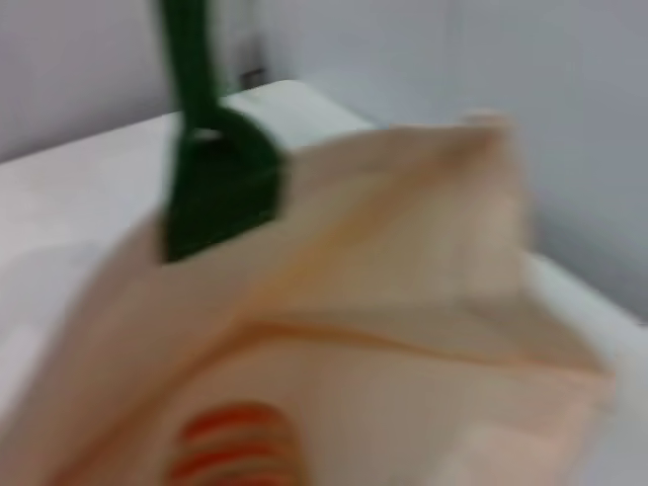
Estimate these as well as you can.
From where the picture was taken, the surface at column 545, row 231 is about 18.7in away.
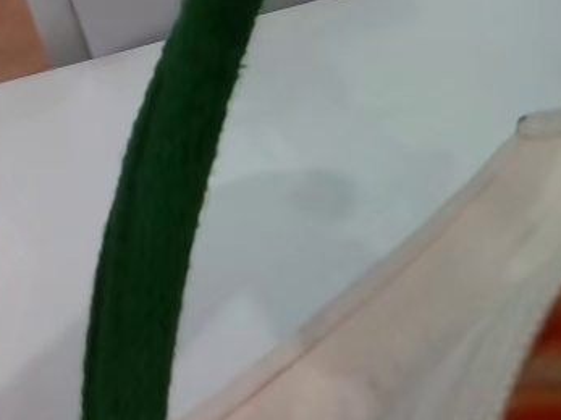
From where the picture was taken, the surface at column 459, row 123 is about 20.3in away.
